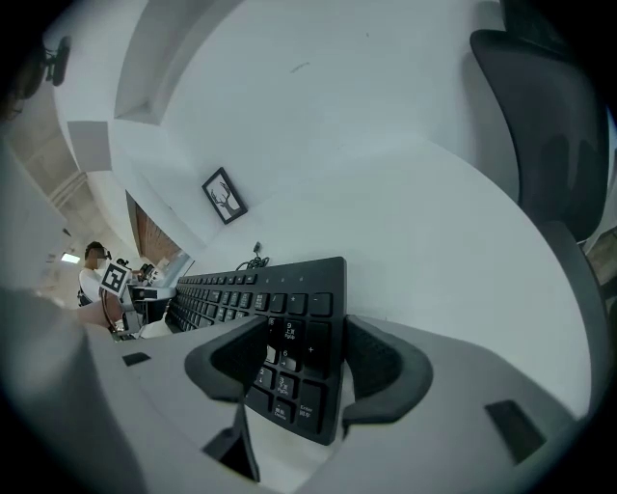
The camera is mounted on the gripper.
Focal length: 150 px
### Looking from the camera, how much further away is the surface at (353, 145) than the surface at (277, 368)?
approx. 0.235 m

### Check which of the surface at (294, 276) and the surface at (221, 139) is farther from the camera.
the surface at (221, 139)

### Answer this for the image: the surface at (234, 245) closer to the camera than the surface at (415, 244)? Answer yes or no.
no

